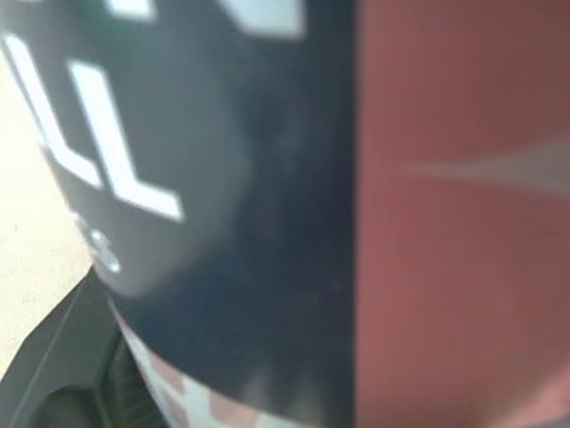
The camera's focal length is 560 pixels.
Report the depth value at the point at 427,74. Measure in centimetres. 3.4 centimetres.
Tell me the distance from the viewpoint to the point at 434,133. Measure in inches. 1.4 inches.
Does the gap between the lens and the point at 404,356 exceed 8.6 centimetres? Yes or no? No.
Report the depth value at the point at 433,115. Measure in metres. 0.036 metres.
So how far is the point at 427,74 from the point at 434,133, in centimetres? 0.4 centimetres.
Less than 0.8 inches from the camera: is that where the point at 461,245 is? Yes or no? No.
